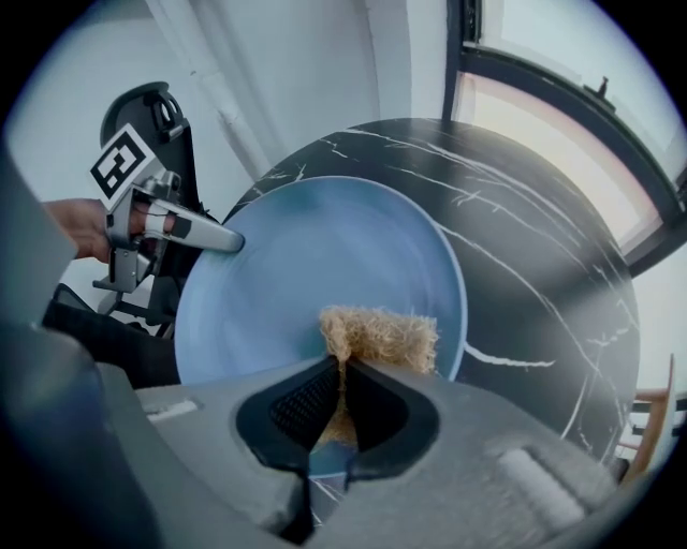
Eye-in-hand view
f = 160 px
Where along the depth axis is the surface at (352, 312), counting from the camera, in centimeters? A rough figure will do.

11

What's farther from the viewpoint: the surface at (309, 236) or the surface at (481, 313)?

surface at (309, 236)

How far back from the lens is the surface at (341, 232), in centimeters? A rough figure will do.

16

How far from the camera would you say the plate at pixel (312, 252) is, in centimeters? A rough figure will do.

16

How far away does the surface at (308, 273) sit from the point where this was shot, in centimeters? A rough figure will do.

15

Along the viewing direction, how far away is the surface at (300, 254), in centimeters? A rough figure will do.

16

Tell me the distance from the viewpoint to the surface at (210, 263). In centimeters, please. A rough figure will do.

16

